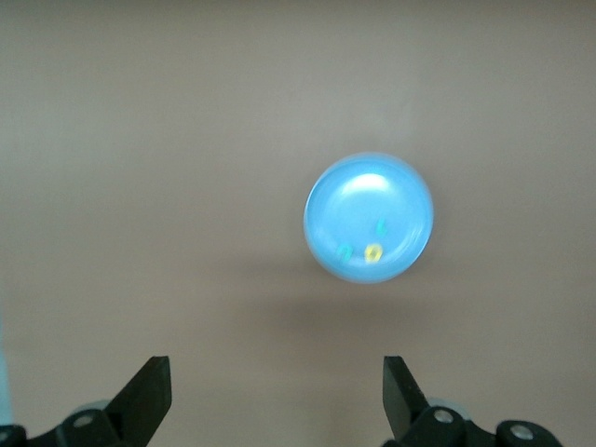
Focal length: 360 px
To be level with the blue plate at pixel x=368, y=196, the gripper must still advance 16 inches.
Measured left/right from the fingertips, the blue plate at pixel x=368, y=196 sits 5 inches right.
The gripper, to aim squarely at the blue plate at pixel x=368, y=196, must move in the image up.
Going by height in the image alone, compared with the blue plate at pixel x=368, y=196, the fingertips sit lower.
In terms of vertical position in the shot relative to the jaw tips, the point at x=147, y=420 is further down.
